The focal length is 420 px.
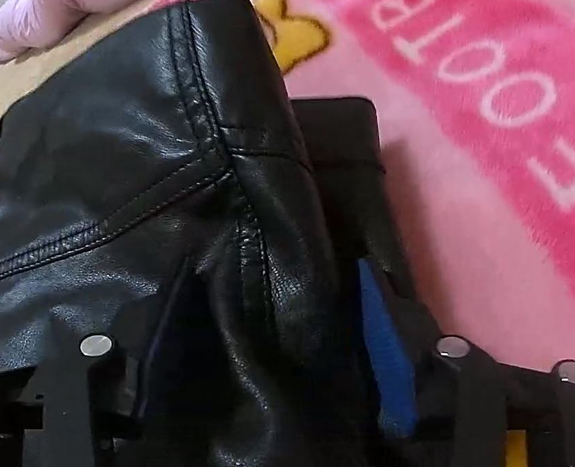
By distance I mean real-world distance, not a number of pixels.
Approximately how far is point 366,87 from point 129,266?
0.533 ft

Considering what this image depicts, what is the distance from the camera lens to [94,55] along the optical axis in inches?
6.45

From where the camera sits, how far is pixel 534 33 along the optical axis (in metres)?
0.182

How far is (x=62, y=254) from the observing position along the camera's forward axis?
142 mm

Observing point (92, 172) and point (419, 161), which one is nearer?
point (92, 172)

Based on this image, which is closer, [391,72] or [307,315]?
[307,315]

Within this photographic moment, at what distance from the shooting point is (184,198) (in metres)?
0.126

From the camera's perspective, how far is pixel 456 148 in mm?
175

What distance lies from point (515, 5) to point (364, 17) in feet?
0.343

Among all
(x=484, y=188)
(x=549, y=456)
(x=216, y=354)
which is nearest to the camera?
(x=549, y=456)

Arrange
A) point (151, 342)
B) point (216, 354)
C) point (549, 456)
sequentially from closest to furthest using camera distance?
point (549, 456), point (151, 342), point (216, 354)

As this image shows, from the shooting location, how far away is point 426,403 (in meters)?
0.073

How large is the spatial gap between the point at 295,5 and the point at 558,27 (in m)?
0.208

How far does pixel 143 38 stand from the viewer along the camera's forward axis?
5.80 inches

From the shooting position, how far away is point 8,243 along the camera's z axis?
15.9 centimetres

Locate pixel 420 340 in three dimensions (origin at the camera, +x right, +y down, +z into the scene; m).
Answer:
(0.028, 0.024, 0.086)

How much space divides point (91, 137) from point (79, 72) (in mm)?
44

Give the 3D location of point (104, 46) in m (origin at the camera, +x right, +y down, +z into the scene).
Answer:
(-0.082, -0.080, 0.160)

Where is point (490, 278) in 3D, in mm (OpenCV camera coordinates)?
(74, 19, 142)

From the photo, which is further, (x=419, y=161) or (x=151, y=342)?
(x=419, y=161)

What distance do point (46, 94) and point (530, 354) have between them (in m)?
0.241

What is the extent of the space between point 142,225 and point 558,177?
15.9 centimetres

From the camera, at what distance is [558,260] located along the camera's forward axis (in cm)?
13.1
